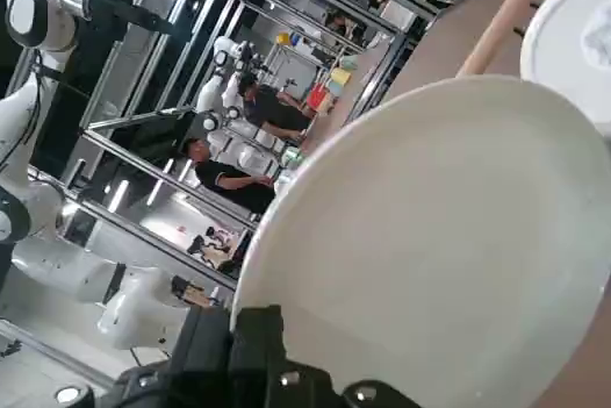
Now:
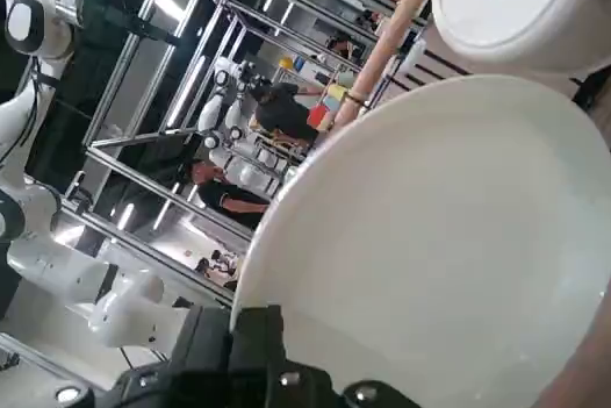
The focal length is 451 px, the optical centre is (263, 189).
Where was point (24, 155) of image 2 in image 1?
[28, 152]
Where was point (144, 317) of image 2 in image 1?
[154, 319]
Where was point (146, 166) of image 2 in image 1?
[140, 143]
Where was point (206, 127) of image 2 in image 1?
[205, 108]
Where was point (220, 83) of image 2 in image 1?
[219, 63]
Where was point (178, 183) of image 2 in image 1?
[171, 159]
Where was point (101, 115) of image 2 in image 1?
[98, 97]
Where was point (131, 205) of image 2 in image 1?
[125, 182]
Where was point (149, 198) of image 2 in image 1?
[142, 175]
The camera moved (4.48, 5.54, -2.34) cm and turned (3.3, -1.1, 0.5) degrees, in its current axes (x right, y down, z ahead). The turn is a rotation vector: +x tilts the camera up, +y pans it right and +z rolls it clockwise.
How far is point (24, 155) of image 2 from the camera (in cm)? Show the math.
Match in image 1: (28, 152)
Lens distortion: small
Corrected for the turn = (28, 152) rotated by (-3.3, 1.1, -0.5) degrees = (39, 180)
Disparity in y = 180 - 155 = 25 px
Pixels from centre = 180 - 189 = -9 px
Depth = (focal length * move down - pixels from centre * move ahead) / disparity = (451 * 5.54 - (-9) * (-2.34)) / 25 = (2498.54 - 21.06) / 25 = 2477.48 / 25 = 99.1 cm
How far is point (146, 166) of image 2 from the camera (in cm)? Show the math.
Match in image 1: (140, 143)
Lens distortion: small
Corrected for the turn = (140, 143) rotated by (-3.3, 1.1, -0.5) degrees = (149, 170)
Disparity in y = 170 - 166 = 4 px, too small to triangulate
Depth ~ 599.3 cm
